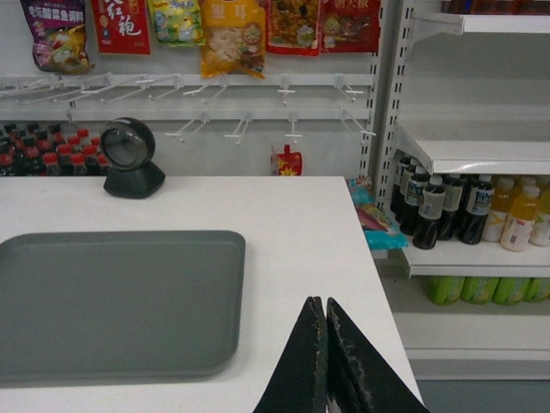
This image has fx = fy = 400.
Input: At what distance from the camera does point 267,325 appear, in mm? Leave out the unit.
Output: 441
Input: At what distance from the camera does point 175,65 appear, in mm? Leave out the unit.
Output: 1119
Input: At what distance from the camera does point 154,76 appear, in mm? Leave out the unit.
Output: 1126
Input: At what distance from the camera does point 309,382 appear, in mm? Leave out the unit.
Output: 69
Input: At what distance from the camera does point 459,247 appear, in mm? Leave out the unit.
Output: 1101
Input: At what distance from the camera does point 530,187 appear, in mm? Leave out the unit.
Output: 1030
